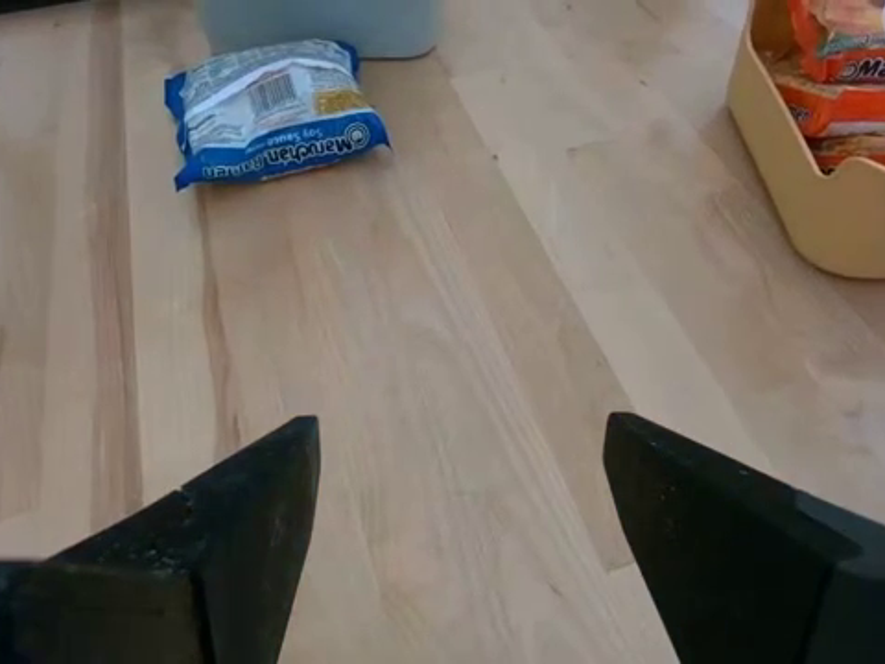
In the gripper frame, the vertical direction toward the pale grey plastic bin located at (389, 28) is up.
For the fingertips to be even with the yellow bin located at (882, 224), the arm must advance 7.4 inches.
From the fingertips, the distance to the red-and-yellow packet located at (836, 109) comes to 12.6 inches.
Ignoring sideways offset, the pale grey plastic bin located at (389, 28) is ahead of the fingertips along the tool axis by 15.3 inches.
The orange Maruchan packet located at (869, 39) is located 13.4 inches from the end effector's fingertips.
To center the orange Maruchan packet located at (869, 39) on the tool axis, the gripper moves 8.9 inches right and 3.6 inches up.
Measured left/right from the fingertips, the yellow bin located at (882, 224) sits 8.6 inches right.
